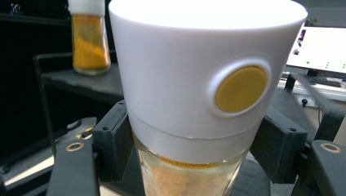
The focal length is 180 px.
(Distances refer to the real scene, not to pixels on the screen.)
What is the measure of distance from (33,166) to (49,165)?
0.040 m

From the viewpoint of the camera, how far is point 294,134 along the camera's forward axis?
0.072 m

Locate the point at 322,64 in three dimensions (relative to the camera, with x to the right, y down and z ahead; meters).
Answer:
(1.336, -0.303, 1.581)

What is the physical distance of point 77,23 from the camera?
28.7 cm

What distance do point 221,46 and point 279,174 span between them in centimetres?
6.7

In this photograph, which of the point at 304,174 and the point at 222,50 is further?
the point at 304,174

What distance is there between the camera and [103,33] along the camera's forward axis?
0.312 m

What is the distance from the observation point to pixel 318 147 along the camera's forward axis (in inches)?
2.62

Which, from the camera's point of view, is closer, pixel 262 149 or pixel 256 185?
pixel 262 149

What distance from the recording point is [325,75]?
165.4cm

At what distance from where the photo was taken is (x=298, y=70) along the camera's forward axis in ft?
5.651

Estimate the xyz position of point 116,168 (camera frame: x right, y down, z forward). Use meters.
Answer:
(-0.024, 0.031, 0.077)

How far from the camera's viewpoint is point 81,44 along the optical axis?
293 mm

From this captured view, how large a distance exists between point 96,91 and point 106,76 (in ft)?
0.229

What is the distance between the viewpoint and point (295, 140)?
7.3 centimetres

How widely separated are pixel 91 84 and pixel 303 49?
6.451 ft

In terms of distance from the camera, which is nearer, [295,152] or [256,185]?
[295,152]

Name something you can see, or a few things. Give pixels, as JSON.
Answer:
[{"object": "cap", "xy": [196, 81]}]
